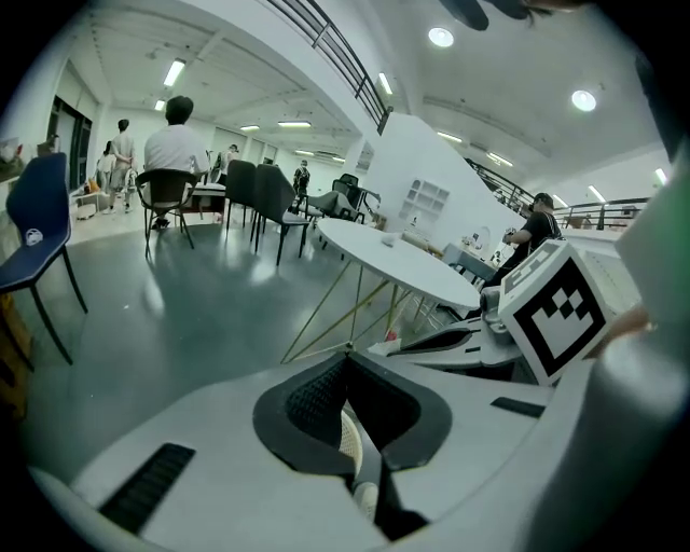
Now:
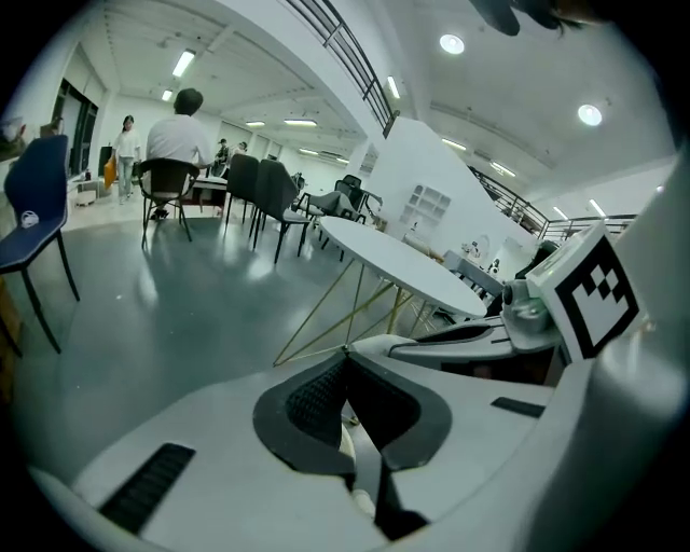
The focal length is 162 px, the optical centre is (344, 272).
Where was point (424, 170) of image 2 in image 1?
[420, 165]
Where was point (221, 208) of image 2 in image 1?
[221, 214]
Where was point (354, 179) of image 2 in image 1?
[351, 178]
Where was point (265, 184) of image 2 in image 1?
[263, 189]
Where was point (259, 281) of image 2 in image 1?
[262, 284]
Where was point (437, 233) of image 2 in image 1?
[437, 227]
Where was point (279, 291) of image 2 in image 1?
[283, 292]
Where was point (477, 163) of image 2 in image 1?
[473, 154]
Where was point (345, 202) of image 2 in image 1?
[343, 201]
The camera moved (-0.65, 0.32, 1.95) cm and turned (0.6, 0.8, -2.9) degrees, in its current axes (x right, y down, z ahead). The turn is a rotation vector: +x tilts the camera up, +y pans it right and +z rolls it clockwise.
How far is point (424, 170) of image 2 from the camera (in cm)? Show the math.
Same point in image 1: (420, 165)
Lens distortion: too large to triangulate
Estimated depth ≈ 359.5 cm
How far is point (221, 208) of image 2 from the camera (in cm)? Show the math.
Same point in image 1: (221, 214)
Lens distortion: too large to triangulate
Estimated depth ≈ 184.9 cm
